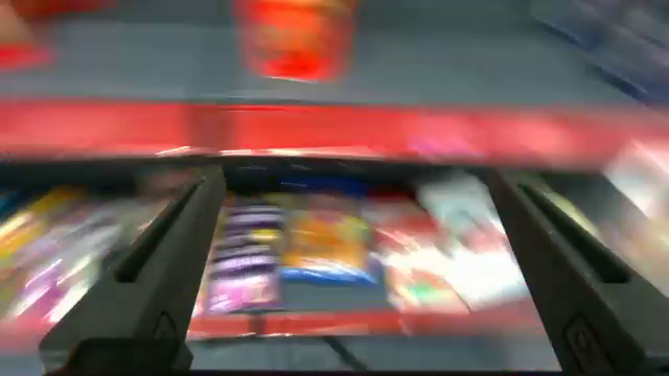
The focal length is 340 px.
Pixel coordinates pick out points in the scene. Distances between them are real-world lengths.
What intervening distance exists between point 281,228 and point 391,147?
36.6 cm

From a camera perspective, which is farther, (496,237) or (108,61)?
(496,237)

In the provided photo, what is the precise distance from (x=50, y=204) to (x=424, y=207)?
0.73 m

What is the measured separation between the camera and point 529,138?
0.34 m

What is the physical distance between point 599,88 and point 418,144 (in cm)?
20.2

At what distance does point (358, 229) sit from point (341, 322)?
0.17 metres

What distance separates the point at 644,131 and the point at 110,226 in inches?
31.30

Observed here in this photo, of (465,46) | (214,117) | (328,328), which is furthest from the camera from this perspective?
(328,328)

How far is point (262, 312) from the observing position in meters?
0.55

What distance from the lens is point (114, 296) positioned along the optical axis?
71mm

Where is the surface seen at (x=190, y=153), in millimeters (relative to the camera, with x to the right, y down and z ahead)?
(-133, -37, 316)

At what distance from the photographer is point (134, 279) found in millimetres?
78

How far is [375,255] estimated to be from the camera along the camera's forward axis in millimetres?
633

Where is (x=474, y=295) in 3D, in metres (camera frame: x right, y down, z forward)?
(0.254, 0.185, 0.615)

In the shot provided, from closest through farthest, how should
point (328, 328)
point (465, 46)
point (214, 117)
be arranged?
point (214, 117)
point (465, 46)
point (328, 328)

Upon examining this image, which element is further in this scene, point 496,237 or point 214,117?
point 496,237

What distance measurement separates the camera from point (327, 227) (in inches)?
25.23

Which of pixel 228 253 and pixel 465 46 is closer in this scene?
pixel 465 46

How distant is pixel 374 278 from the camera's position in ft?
2.00

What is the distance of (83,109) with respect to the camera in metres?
0.30

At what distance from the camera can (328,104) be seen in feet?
1.01

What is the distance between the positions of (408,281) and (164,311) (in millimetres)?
572

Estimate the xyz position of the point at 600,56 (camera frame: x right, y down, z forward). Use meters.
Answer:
(0.308, -0.157, 0.389)
